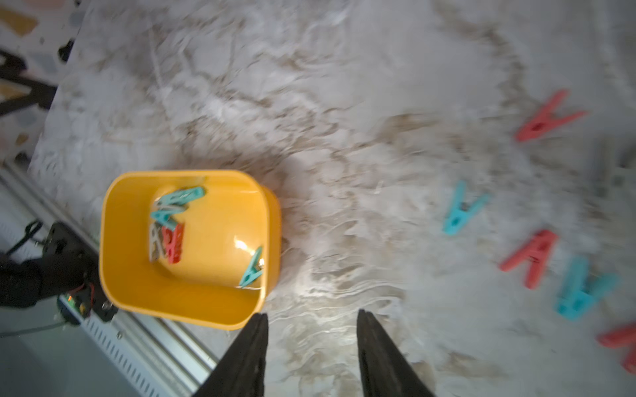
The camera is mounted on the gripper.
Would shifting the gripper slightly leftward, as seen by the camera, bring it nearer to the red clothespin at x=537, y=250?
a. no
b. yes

a. no

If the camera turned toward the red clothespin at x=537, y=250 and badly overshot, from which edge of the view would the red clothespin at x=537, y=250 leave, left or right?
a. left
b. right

a. left

